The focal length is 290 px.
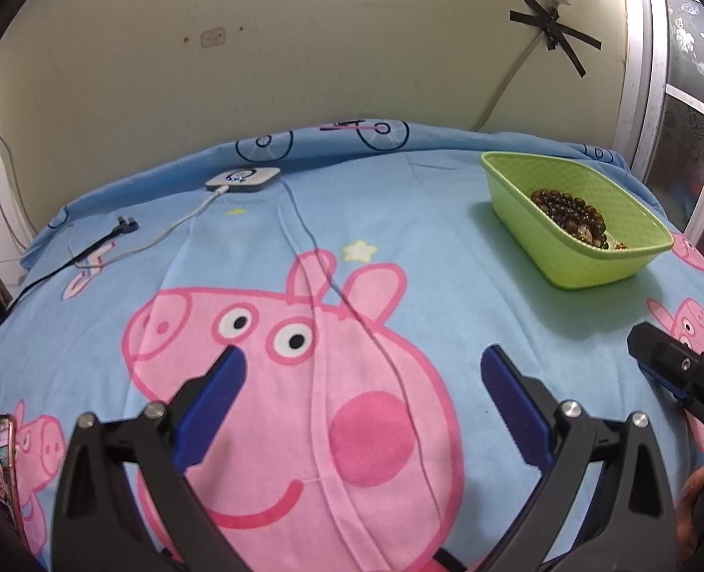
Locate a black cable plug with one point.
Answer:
(125, 225)

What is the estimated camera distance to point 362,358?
157 millimetres

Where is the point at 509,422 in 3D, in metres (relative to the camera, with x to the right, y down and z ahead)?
(0.055, 0.049, 0.083)

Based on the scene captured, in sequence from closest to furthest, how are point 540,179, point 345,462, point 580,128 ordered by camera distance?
point 345,462 → point 540,179 → point 580,128

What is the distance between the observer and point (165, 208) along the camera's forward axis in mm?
305

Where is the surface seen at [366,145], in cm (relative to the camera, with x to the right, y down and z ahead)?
(1.8, -17.9, 33.7)

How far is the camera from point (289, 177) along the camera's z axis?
1.093ft

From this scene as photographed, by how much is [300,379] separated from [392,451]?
0.062 metres

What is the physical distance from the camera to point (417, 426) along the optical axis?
5.01 inches

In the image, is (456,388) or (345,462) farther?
(456,388)

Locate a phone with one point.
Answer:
[4,467]

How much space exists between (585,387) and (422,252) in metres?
0.155

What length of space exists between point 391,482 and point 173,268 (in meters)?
0.235

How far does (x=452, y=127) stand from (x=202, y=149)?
1.210 ft

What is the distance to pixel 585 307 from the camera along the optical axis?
6.43 inches

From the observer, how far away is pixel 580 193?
0.253 metres

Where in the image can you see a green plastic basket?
(536, 201)

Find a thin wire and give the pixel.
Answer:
[206,203]

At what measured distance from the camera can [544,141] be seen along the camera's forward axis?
0.345 meters

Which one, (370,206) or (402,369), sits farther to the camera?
(370,206)

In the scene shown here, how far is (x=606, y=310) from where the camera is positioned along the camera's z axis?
6.18 inches
